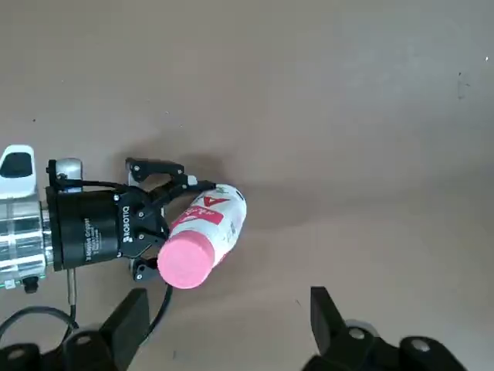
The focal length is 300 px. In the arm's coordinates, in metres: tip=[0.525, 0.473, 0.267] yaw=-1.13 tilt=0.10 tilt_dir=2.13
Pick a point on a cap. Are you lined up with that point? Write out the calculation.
Cap: at (184, 263)
Spot straight below the gripper: (259, 203)
Error right in the picture ≈ -0.040 m
Error up in the picture ≈ -0.003 m
Picture right, in the arm's axes = (cos(yaw), sin(yaw)) = (cos(-1.13), sin(-1.13)) = (0.427, -0.904)
Picture up, in the arm's axes = (-sin(yaw), cos(yaw)) = (0.904, 0.427)
Move = error right × picture right + error up × picture up = -0.040 × (0.427, -0.904) + (-0.003) × (0.904, 0.427) = (-0.020, 0.035) m
Goal = tip + move = (0.525, 0.473) + (-0.020, 0.035) = (0.505, 0.508) m
Distance to move = √((-0.020)² + 0.035²) = 0.040 m
Lined up (within 0.02 m)? 0.040 ≥ 0.02, so no
